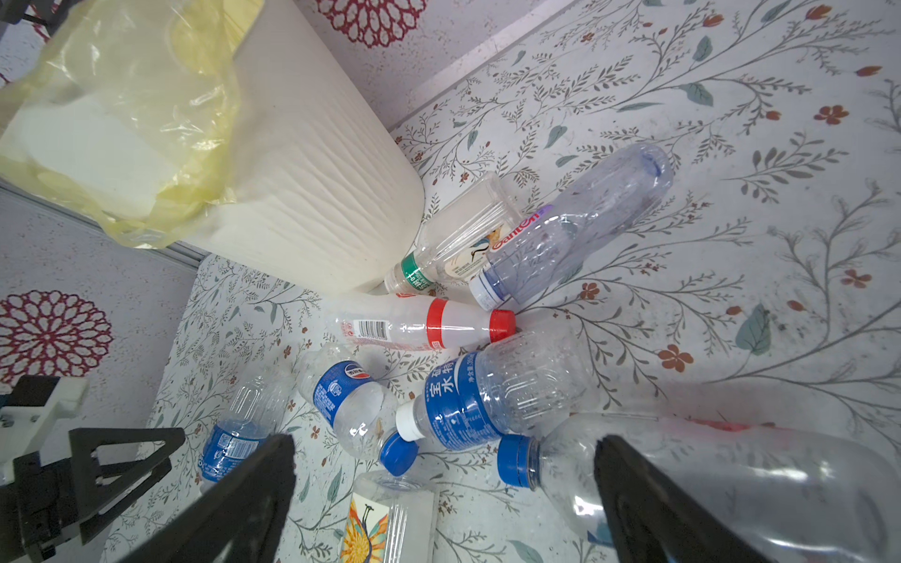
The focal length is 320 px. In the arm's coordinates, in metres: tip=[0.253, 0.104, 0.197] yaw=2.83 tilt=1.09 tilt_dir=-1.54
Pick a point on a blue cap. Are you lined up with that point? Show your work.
Blue cap: at (399, 450)
Where the gripper would land if it went straight down: (563, 460)
Offset right in the image ~ -0.140 m
Offset up in the image ~ 0.010 m
Image right, in the arm's axes = (cos(yaw), sin(yaw)) = (cos(2.83), sin(2.83)) = (-0.952, 0.307)
Image up, in the arm's axes = (-sin(yaw), cos(yaw)) = (-0.307, -0.952)
Move = offset right * image right + offset up * image up = -0.140 * (-0.952, 0.307) + 0.010 * (-0.307, -0.952) = (0.130, -0.053) m
Goal = tip + move = (0.253, 0.104) + (0.130, -0.053) = (0.383, 0.051) m
Distance to move = sqrt(0.130**2 + (-0.053)**2) = 0.140 m
Lined up (within 0.02 m)? 0.140 >= 0.02, so no
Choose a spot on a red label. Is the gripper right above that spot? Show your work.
Red label: at (436, 309)
Where the gripper would land if it went straight down: (563, 460)
Offset right in the image ~ -0.094 m
Offset up in the image ~ 0.117 m
Image right, in the arm's axes = (cos(yaw), sin(yaw)) = (cos(2.83), sin(2.83)) = (-0.952, 0.307)
Image up, in the arm's axes = (-sin(yaw), cos(yaw)) = (-0.307, -0.952)
Move = offset right * image right + offset up * image up = -0.094 * (-0.952, 0.307) + 0.117 * (-0.307, -0.952) = (0.054, -0.140) m
Goal = tip + move = (0.253, 0.104) + (0.054, -0.140) = (0.307, -0.036) m
Distance to move = sqrt(0.054**2 + (-0.140)**2) = 0.150 m
Lined up (within 0.02 m)? 0.150 >= 0.02, so no
